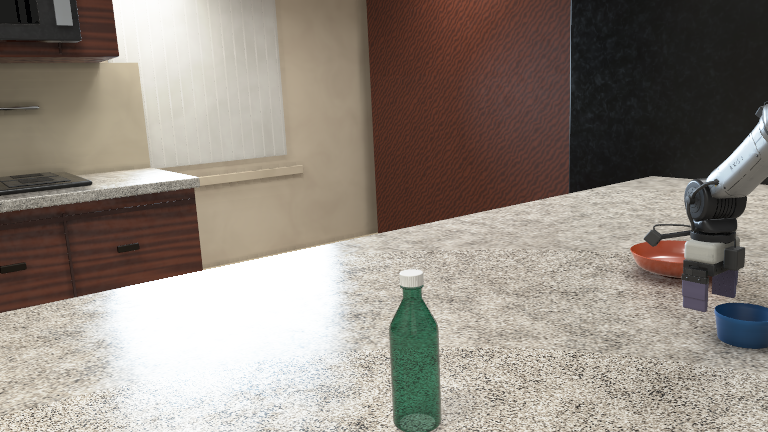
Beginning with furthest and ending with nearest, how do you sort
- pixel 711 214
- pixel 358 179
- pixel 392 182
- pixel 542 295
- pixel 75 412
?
pixel 358 179 > pixel 392 182 > pixel 542 295 > pixel 711 214 > pixel 75 412

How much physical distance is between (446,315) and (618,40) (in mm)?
2379

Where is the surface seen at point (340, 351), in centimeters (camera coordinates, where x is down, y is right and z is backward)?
(24.8, -8.0, -113.3)

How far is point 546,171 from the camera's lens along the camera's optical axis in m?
3.979

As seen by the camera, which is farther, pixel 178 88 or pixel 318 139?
pixel 318 139

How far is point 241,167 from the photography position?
5002 millimetres

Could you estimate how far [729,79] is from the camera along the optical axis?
273.2cm

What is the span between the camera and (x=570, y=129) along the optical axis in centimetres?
343.1

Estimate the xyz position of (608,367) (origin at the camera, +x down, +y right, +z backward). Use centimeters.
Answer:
(24.9, 36.9, -101.6)

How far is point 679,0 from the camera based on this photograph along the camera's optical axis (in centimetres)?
285.2

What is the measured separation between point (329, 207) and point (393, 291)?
4.132 metres

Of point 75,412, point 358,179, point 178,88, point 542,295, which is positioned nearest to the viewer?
point 75,412

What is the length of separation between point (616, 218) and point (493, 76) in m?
2.277

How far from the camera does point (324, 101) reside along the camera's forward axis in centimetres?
539.2

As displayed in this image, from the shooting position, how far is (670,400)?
0.901m

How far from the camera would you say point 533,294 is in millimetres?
1395

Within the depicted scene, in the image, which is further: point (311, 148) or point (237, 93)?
point (311, 148)

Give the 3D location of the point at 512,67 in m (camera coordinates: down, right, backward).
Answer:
(-0.977, 0.845, -4.071)

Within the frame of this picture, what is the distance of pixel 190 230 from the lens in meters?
3.753

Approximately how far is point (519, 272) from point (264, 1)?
13.299 ft

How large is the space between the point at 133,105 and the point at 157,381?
11.838 ft

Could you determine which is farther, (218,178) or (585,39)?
(218,178)

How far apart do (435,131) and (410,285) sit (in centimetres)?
403.1
